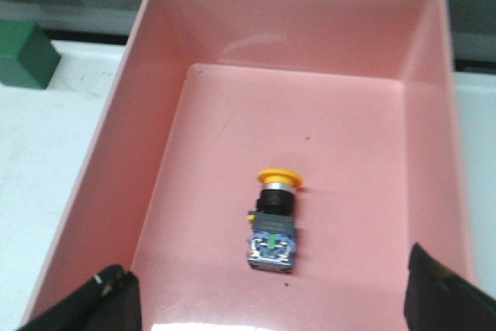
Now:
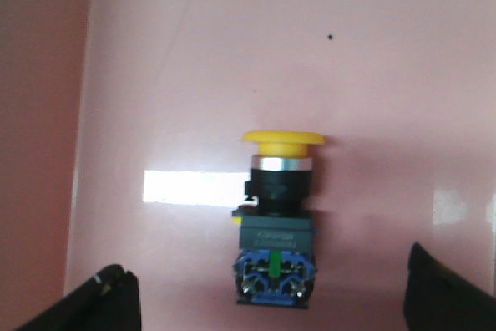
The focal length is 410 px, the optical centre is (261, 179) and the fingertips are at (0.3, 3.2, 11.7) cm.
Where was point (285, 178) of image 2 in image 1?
[281, 193]
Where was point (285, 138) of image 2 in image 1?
[282, 171]
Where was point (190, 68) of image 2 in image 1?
[228, 147]
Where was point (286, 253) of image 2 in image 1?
[279, 235]
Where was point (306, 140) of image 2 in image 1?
[293, 175]
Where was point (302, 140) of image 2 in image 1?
[291, 174]
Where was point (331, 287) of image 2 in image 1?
[306, 273]
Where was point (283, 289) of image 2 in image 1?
[275, 256]
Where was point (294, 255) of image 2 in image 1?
[283, 236]
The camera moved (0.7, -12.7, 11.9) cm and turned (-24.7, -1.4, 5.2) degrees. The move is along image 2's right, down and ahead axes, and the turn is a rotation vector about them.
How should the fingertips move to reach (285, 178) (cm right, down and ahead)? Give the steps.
In image 1: (281, 193)
Lens distortion: small
With the camera's turn undone = (281, 193) rotated by (24.7, 1.4, -5.2) degrees = (286, 5)
Parallax in y = 5 - 178 = -173 px
Pixels from centre = 5 - 179 = -174 px
Depth = (focal length * move down - pixels from centre * move ahead) / parallax = (410 * (-12.7) - (-174) * 11.9) / (-173) = (-5207 - (-2070.6)) / (-173) = -3136.4 / (-173) = 18.1 cm
Right of the camera = (x - centre x) * depth / focal length = (285 - 261) * 18.1 / 410 = 1.1 cm
Down from the camera = (y - centre y) * depth / focal length = (178 - 179) * 18.1 / 410 = 0.0 cm
From the fingertips = (right, down, depth) - fingertips = (1.1, 0.0, 18.1) - (0.3, 3.2, 11.7) = (0.8, -3.2, 6.4) cm
Between the fingers? no
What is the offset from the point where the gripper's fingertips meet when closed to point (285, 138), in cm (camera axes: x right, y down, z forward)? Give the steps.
In image 1: (282, 171)
Lens distortion: small
With the camera's turn undone = (282, 171) rotated by (24.7, 1.4, -5.2) degrees = (285, -22)
Parallax in y = -22 - 138 = -160 px
Pixels from centre = -22 - 179 = -201 px
Depth = (focal length * move down - pixels from centre * move ahead) / parallax = (410 * (-12.7) - (-201) * 11.9) / (-160) = (-5207 - (-2391.9)) / (-160) = -2815.1 / (-160) = 17.6 cm
Right of the camera = (x - centre x) * depth / focal length = (285 - 261) * 17.6 / 410 = 1.0 cm
Down from the camera = (y - centre y) * depth / focal length = (138 - 179) * 17.6 / 410 = -1.8 cm
From the fingertips = (right, down, depth) - fingertips = (1.0, -1.8, 17.6) - (0.3, 3.2, 11.7) = (0.7, -5.0, 5.9) cm
Between the fingers? no
